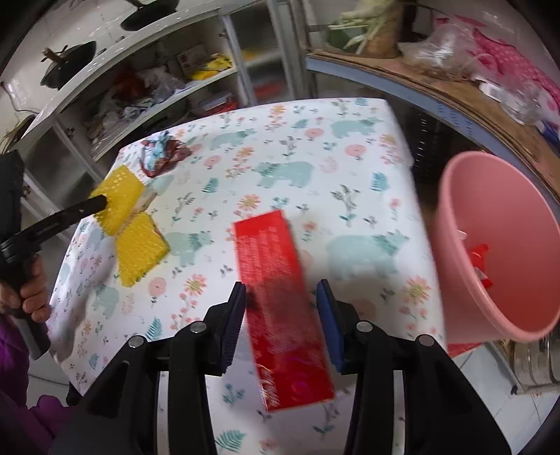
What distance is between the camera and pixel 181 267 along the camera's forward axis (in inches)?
7.24

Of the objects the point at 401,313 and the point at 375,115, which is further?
the point at 375,115

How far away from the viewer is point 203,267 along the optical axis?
0.179 m

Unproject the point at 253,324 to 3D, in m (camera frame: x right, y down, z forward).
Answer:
(-0.014, 0.051, 0.108)

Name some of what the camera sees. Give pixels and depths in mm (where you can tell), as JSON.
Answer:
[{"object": "yellow sleeve", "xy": [121, 198], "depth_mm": 210}, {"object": "red carton", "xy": [280, 298], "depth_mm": 111}, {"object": "pink bin", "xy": [497, 252]}]

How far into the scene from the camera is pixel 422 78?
9.45 inches

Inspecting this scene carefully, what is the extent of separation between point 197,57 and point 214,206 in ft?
4.031

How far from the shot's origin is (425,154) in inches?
21.21

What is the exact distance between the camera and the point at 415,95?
0.857 ft

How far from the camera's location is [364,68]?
30.5 centimetres

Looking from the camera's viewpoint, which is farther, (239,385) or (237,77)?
(237,77)

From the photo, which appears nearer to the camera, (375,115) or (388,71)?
(375,115)

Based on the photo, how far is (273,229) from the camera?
0.140 meters

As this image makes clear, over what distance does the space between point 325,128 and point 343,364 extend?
258mm

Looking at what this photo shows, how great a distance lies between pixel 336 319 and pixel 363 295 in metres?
0.068

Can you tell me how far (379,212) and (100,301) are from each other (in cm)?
31.3

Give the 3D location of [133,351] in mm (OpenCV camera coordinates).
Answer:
(-52, 43, 54)

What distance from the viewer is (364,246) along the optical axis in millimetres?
159
